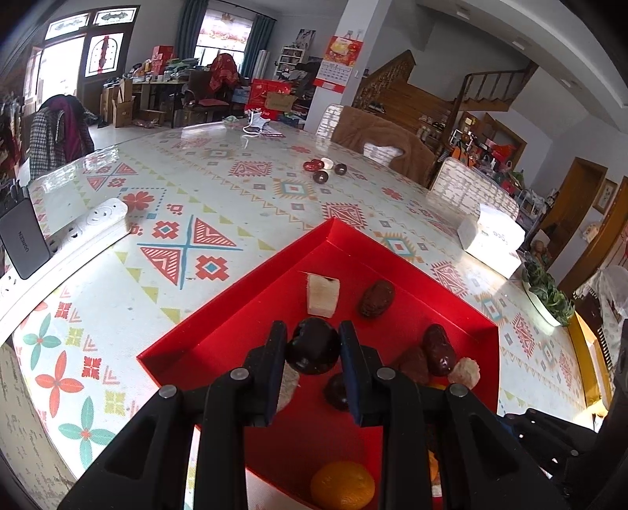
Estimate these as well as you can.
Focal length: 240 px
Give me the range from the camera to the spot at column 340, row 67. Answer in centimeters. 186.7 centimeters
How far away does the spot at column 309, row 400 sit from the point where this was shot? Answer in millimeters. 145 millimeters
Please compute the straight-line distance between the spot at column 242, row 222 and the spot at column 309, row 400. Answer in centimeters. 20.5 centimeters
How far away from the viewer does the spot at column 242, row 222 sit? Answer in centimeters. 27.0 centimeters
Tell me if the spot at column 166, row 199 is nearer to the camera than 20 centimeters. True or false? false
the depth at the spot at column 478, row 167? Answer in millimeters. 2228 millimeters
